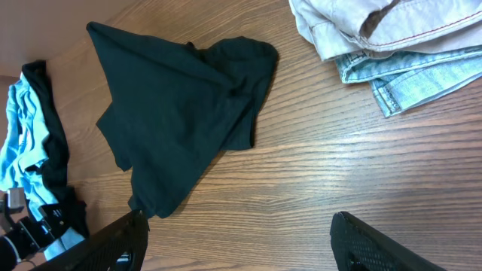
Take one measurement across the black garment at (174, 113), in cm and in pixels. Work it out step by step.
True span ≈ 28.8 cm
Edge pixels: (165, 216), (181, 44)
Apparent span = √((181 − 165)² + (216 − 44)²) = 173 px
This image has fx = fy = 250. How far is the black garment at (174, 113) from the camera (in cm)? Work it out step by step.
Depth = focal length × true span / apparent span = 250 × 28.8 / 173 = 41.6 cm
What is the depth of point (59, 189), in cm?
60.7
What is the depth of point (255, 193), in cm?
35.7
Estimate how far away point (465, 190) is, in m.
0.24
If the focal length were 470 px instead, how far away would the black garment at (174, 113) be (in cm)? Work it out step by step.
Depth = focal length × true span / apparent span = 470 × 28.8 / 173 = 78.2 cm
